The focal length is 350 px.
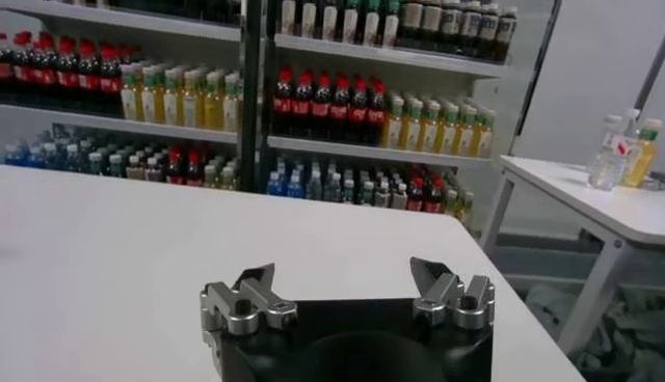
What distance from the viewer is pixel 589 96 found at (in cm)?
186.1

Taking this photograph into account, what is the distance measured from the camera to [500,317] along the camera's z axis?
1.304ft

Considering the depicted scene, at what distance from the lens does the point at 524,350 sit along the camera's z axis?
35.3 centimetres

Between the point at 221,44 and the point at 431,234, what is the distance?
4.200 ft

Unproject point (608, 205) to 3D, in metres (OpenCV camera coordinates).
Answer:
(0.664, 0.024, 0.833)

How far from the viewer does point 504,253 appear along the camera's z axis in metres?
2.170

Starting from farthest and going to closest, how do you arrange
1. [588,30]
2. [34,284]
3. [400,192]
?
1. [588,30]
2. [400,192]
3. [34,284]

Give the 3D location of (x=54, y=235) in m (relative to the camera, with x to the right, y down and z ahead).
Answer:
(-0.352, 0.050, 0.426)

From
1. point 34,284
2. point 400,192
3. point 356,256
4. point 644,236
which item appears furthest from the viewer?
point 400,192

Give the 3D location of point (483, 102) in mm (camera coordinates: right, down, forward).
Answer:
(629, -396, 1464)

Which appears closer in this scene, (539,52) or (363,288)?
(363,288)

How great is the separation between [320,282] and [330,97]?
0.982 meters

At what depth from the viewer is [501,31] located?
122.4cm

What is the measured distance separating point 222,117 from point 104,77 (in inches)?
16.58

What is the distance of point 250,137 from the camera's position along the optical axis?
1.189m

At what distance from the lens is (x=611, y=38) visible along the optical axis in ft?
5.755

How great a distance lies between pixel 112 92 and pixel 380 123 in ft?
3.188

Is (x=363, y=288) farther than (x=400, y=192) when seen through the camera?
No

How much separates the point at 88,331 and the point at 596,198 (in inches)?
41.43

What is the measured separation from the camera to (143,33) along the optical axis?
140.3 cm

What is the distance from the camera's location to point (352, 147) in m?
1.274

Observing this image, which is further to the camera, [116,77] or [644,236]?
[116,77]

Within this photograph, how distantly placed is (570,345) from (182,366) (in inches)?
34.53
